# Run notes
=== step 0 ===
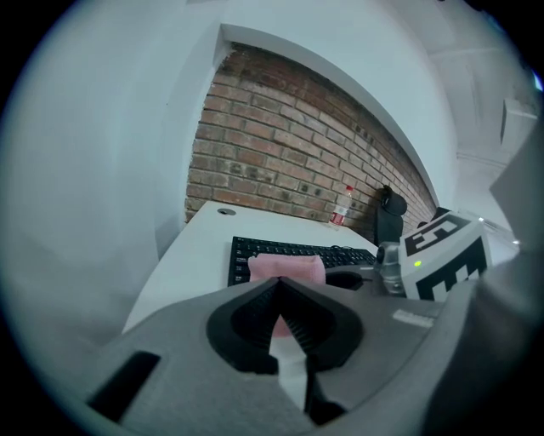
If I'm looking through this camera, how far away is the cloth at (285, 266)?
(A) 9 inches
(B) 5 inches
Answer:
(B) 5 inches
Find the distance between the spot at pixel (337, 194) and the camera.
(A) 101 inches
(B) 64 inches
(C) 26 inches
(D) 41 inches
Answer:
(C) 26 inches
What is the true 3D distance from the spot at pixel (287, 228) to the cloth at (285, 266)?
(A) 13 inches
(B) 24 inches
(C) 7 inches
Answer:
(A) 13 inches
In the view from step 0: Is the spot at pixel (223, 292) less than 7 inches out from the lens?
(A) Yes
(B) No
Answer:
(A) Yes
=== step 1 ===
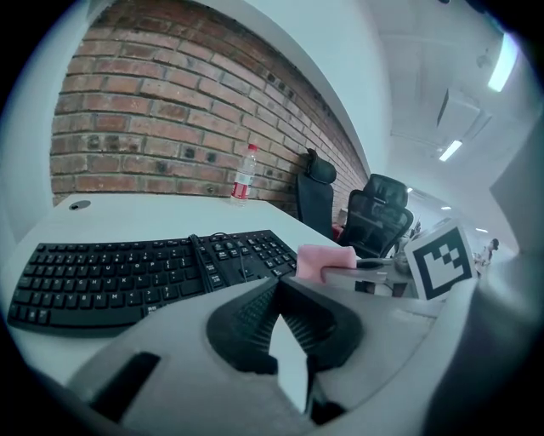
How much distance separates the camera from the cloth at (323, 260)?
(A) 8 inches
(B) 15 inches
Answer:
(A) 8 inches
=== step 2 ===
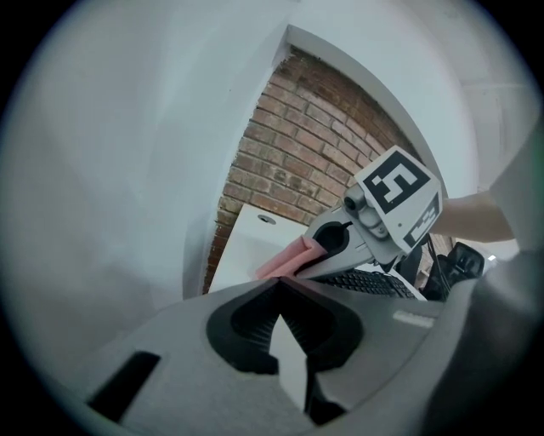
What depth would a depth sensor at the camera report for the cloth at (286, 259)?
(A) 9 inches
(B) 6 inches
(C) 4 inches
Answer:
(B) 6 inches
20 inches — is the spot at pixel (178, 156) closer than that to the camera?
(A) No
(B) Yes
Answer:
(B) Yes
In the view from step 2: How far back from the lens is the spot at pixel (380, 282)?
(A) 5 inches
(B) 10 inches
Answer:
(B) 10 inches
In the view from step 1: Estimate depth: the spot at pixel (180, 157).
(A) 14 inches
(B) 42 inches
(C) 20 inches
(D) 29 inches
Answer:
(A) 14 inches
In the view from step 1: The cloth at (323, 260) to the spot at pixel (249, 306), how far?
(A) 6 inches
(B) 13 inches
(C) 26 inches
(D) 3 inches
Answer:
(A) 6 inches
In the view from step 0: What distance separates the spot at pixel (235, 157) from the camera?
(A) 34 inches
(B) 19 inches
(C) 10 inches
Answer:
(B) 19 inches
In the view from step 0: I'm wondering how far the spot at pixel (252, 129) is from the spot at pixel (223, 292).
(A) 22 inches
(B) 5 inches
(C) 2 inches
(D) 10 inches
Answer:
(A) 22 inches
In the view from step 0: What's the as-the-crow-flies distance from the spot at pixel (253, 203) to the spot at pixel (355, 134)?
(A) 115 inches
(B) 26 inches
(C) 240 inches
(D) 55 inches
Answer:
(B) 26 inches
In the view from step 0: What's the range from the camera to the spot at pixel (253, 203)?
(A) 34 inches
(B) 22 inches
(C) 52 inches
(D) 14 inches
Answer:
(B) 22 inches
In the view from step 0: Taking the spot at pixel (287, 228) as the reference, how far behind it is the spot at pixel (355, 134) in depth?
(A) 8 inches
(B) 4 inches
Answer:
(B) 4 inches
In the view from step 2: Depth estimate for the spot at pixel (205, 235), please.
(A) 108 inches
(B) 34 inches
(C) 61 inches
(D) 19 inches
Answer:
(D) 19 inches
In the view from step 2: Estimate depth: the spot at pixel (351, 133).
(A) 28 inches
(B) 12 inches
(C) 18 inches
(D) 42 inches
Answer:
(C) 18 inches
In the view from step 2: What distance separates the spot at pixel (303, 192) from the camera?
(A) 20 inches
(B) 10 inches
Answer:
(A) 20 inches
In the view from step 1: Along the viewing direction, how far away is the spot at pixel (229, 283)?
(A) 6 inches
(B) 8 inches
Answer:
(A) 6 inches
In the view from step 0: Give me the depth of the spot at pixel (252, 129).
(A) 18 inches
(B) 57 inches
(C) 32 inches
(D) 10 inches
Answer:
(A) 18 inches
